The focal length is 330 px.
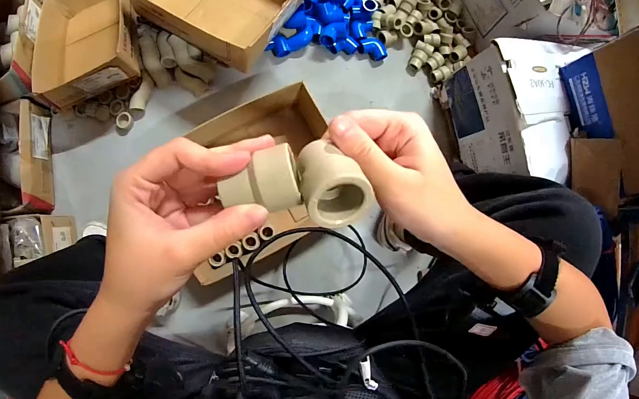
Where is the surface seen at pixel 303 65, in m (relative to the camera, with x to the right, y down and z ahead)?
(-0.031, -0.272, 0.627)

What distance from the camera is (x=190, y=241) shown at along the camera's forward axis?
14.9 centimetres

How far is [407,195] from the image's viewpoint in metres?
0.174

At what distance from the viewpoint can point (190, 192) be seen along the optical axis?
7.08 inches

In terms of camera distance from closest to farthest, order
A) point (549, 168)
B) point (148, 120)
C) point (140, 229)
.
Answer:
point (140, 229), point (549, 168), point (148, 120)

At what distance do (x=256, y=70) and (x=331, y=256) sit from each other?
396 mm

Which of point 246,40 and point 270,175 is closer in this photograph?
point 270,175

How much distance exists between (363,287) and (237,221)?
1.793 ft

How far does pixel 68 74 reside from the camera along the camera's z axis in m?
0.483

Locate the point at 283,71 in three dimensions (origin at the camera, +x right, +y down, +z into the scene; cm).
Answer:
(-7.0, -25.4, 61.6)

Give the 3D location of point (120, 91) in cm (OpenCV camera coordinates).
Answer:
(-39.0, -20.7, 53.4)

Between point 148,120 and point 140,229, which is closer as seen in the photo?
point 140,229

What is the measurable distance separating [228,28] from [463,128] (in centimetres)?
49.4

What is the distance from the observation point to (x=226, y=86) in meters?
0.585

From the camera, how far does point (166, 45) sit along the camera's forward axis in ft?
1.723

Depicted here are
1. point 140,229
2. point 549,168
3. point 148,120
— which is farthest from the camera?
point 148,120

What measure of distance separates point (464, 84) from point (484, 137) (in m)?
0.111

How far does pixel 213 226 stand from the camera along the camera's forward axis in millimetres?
152

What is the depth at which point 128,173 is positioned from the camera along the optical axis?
0.143 m

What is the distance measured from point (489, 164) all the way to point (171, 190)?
0.570 m

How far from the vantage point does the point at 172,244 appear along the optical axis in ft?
0.478

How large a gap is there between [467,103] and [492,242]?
488 millimetres

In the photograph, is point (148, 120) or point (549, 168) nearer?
point (549, 168)
